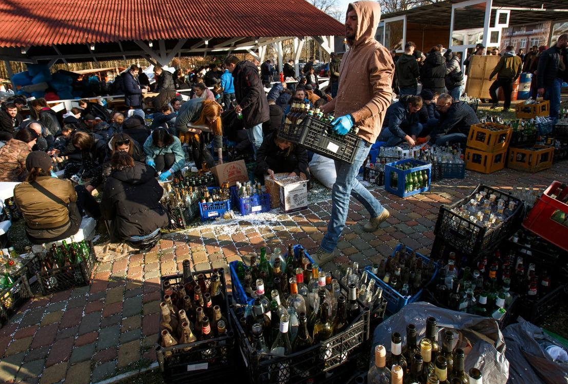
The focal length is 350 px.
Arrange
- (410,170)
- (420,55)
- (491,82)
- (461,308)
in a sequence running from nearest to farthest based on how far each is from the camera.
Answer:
(461,308), (410,170), (420,55), (491,82)

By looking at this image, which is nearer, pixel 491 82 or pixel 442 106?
pixel 442 106

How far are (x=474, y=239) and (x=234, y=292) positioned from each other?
2177mm

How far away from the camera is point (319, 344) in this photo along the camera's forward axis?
204 centimetres

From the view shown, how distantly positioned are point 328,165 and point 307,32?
9.43m

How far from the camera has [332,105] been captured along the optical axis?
12.6ft

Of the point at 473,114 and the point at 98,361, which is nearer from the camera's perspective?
the point at 98,361

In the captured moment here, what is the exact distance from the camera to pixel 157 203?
435cm

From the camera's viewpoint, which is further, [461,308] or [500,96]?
[500,96]

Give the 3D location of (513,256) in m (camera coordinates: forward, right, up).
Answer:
(3.33, 2.15, -0.60)

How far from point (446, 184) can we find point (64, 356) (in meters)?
5.66

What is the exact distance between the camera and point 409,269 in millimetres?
3206

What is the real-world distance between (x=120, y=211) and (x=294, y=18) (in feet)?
44.0

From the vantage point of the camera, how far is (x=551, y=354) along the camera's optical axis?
2.13 m

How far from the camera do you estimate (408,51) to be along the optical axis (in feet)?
30.4

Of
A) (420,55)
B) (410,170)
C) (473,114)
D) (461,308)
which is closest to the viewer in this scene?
(461,308)

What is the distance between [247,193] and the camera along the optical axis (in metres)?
5.15

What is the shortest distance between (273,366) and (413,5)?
40.3 metres

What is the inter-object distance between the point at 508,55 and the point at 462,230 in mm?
9355

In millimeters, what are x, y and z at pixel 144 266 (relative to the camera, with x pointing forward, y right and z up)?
(4091, -1655, -885)

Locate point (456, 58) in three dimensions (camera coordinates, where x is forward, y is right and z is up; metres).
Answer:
(10.00, 4.89, 3.80)

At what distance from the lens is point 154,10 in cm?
1452

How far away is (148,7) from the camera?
14.6 metres
